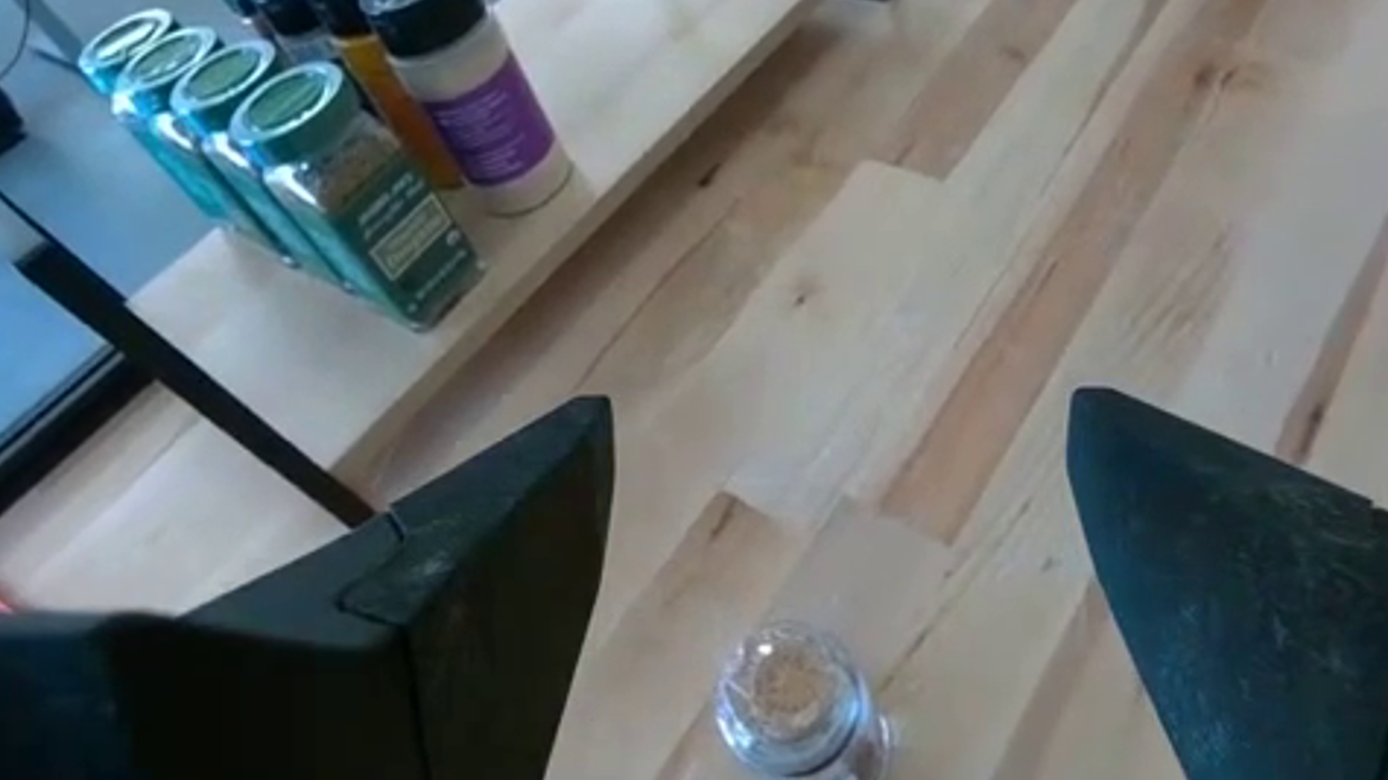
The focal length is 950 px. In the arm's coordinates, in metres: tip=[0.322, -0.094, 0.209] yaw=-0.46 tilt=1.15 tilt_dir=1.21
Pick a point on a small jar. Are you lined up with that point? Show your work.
Small jar: at (805, 728)
Where the gripper would land if lowered vertically: below the picture
Offset right in the picture ≈ -0.032 m
Offset up in the picture ≈ 0.026 m
Picture right, in the arm's axes = (cos(yaw), sin(yaw)) = (cos(-0.46), sin(-0.46)) = (0.896, -0.444)
Picture up, in the arm's axes = (-sin(yaw), cos(yaw)) = (0.444, 0.896)
Move = offset right × picture right + offset up × picture up = -0.032 × (0.896, -0.444) + 0.026 × (0.444, 0.896) = (-0.017, 0.038) m
New position = tip + move = (0.322, -0.094) + (-0.017, 0.038) = (0.305, -0.056) m
Distance to move = √((-0.017)² + 0.038²) = 0.042 m
Lined up (within 0.02 m)? 0.042 ≥ 0.02, so no
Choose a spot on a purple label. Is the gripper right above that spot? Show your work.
Purple label: at (492, 121)
Where the gripper would land if lowered vertically: below the picture
Offset right in the picture ≈ -0.146 m
Offset up in the picture ≈ 0.265 m
Picture right, in the arm's axes = (cos(yaw), sin(yaw)) = (cos(-0.46), sin(-0.46)) = (0.896, -0.444)
Picture up, in the arm's axes = (-sin(yaw), cos(yaw)) = (0.444, 0.896)
Move = offset right × picture right + offset up × picture up = -0.146 × (0.896, -0.444) + 0.265 × (0.444, 0.896) = (-0.013, 0.302) m
New position = tip + move = (0.322, -0.094) + (-0.013, 0.302) = (0.309, 0.208) m
Distance to move = √((-0.013)² + 0.302²) = 0.302 m
Lined up (within 0.02 m)? 0.302 ≥ 0.02, so no
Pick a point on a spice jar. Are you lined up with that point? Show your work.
Spice jar: at (422, 1)
Where the gripper would land if lowered vertically: below the picture
Offset right in the picture ≈ -0.150 m
Offset up in the picture ≈ 0.266 m
Picture right, in the arm's axes = (cos(yaw), sin(yaw)) = (cos(-0.46), sin(-0.46)) = (0.896, -0.444)
Picture up, in the arm's axes = (-sin(yaw), cos(yaw)) = (0.444, 0.896)
Move = offset right × picture right + offset up × picture up = -0.150 × (0.896, -0.444) + 0.266 × (0.444, 0.896) = (-0.016, 0.305) m
New position = tip + move = (0.322, -0.094) + (-0.016, 0.305) = (0.306, 0.211) m
Distance to move = √((-0.016)² + 0.305²) = 0.305 m
Lined up (within 0.02 m)? 0.305 ≥ 0.02, so no
